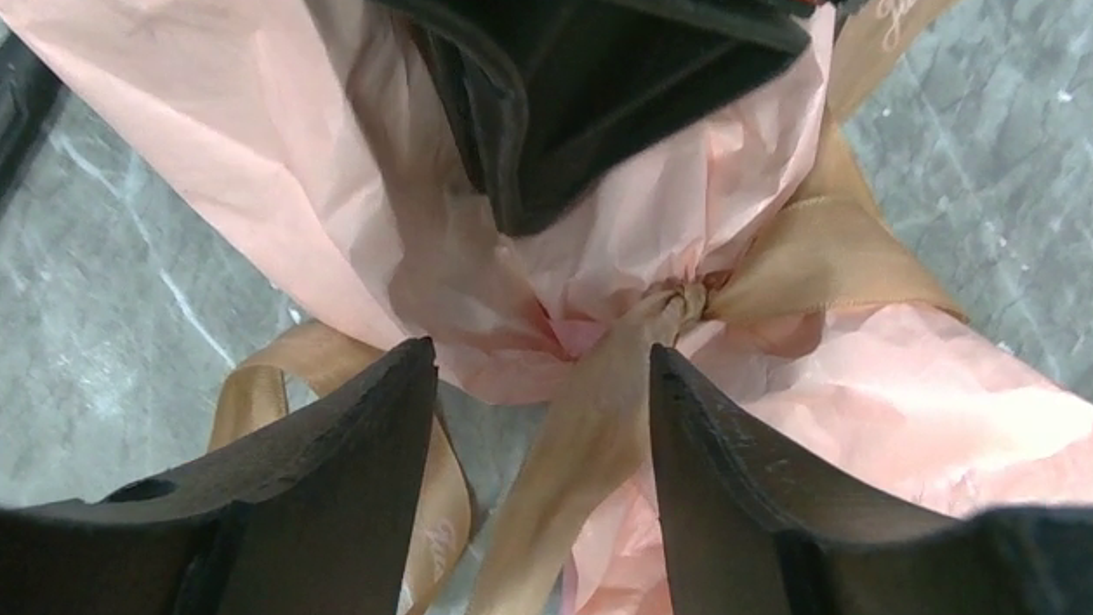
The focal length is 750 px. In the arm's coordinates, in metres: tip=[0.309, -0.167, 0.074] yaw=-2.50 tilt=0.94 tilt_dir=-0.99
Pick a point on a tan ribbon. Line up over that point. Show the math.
Tan ribbon: at (826, 261)
Where the gripper would land: (533, 349)
Error right in the picture: about 0.066 m
Error up in the picture: about 0.022 m
Picture right, in the arm's axes = (cos(yaw), sin(yaw)) = (cos(-2.50), sin(-2.50)) = (-0.801, -0.598)
Picture up, in the arm's axes = (-sin(yaw), cos(yaw)) = (0.598, -0.801)
Move = error right * picture right + error up * picture up = 0.066 * (-0.801, -0.598) + 0.022 * (0.598, -0.801) = (-0.040, -0.057) m
Goal = tip + move = (0.309, -0.167) + (-0.040, -0.057) = (0.269, -0.224) m
Distance to move = sqrt((-0.040)^2 + (-0.057)^2) = 0.070 m
Lined up before moving (within 0.02 m)? 0.070 >= 0.02, so no
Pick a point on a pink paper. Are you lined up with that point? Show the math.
Pink paper: at (252, 75)
Where the gripper would land: (533, 349)
Error right in the picture: about -0.058 m
Error up in the picture: about 0.056 m
Picture right, in the arm's axes = (cos(yaw), sin(yaw)) = (cos(-2.50), sin(-2.50)) = (-0.801, -0.598)
Picture up, in the arm's axes = (-sin(yaw), cos(yaw)) = (0.598, -0.801)
Move = error right * picture right + error up * picture up = -0.058 * (-0.801, -0.598) + 0.056 * (0.598, -0.801) = (0.080, -0.010) m
Goal = tip + move = (0.309, -0.167) + (0.080, -0.010) = (0.389, -0.177) m
Distance to move = sqrt(0.080^2 + (-0.010)^2) = 0.081 m
Lined up (within 0.02 m)? 0.081 >= 0.02, so no
